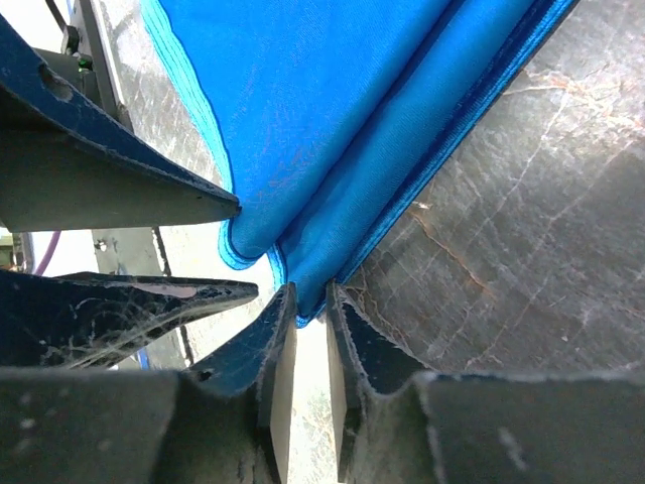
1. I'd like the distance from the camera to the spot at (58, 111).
3.9 inches
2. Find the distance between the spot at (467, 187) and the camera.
4.6 inches
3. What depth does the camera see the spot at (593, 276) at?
3.7 inches
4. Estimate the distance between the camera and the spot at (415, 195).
5.0 inches
